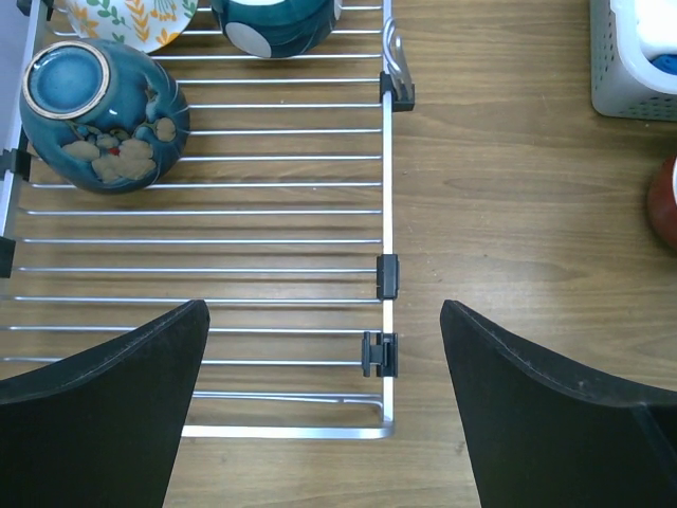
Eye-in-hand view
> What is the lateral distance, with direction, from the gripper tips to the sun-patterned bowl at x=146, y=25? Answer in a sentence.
Seen from the wrist camera, the sun-patterned bowl at x=146, y=25 is offset from the fingertips by 6.2 in to the left.
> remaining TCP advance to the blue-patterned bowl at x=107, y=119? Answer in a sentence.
The remaining forward travel before the fingers are even with the blue-patterned bowl at x=107, y=119 is 7.1 in.
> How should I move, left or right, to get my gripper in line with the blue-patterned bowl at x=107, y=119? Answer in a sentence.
Relative to my fingers, the blue-patterned bowl at x=107, y=119 is on my left.
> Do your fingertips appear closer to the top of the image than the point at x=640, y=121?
No.
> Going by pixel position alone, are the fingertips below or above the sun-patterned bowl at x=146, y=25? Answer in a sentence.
The fingertips appear below the sun-patterned bowl at x=146, y=25 in the picture.
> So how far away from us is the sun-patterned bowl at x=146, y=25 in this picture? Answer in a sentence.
The sun-patterned bowl at x=146, y=25 sits 13.6 in from the camera.
